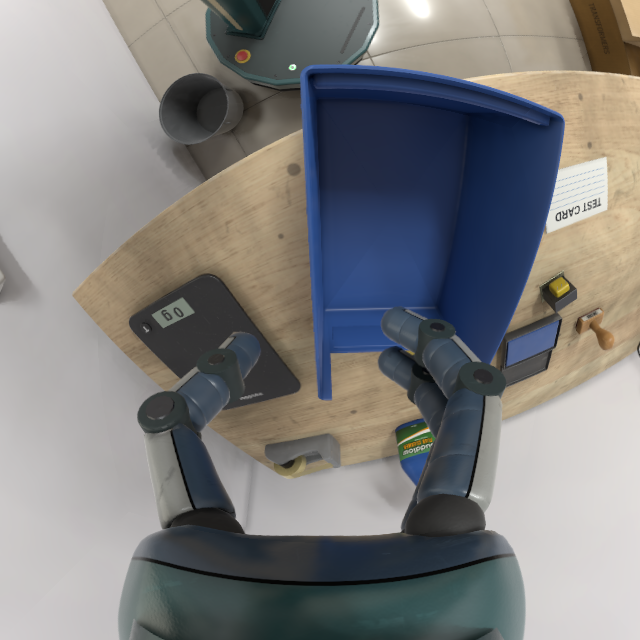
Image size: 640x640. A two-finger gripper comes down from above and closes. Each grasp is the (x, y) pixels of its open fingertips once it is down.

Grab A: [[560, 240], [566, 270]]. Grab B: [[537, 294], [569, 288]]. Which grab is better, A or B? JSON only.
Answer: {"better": "B", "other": "misses"}

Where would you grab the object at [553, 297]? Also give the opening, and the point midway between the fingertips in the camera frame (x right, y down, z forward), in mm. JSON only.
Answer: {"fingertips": [[537, 305], [571, 270]], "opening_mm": 73, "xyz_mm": [324, -44, 295]}

